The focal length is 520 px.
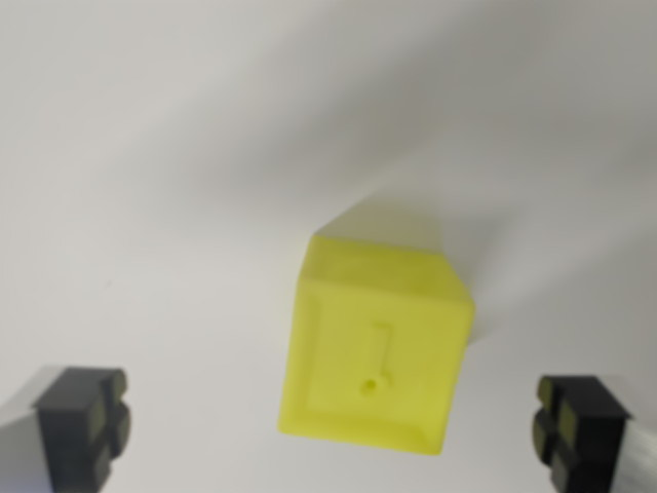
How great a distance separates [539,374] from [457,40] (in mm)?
141

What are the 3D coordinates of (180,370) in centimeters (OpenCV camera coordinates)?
(-6.7, 5.3, 22.5)

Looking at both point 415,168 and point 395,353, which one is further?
point 415,168

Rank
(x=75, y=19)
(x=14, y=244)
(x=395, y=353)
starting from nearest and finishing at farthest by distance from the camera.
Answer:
(x=395, y=353) < (x=75, y=19) < (x=14, y=244)

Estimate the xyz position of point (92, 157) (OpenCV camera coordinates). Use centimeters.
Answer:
(-9.3, -3.4, 19.9)

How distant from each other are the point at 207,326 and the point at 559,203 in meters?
0.151

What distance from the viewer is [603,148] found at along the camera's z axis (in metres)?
0.198

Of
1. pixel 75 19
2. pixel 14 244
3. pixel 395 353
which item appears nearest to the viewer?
pixel 395 353

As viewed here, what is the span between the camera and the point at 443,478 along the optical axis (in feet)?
0.789

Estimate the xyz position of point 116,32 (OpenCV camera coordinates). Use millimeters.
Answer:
(-78, -77, 186)

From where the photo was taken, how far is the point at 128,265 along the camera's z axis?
211 mm

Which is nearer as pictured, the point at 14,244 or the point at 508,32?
the point at 508,32

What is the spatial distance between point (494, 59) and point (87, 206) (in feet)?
0.536

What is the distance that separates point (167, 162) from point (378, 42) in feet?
0.296

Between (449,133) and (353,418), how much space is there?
0.109 m

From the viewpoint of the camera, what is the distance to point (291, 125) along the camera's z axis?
195 millimetres

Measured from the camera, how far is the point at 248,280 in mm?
213

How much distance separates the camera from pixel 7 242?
0.683 ft

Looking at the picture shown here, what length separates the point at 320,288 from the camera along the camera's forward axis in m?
0.156

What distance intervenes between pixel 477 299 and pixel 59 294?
0.565 feet

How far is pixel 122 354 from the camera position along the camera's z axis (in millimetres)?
222

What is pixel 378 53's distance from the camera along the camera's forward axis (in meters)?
0.188

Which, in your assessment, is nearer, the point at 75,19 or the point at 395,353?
the point at 395,353
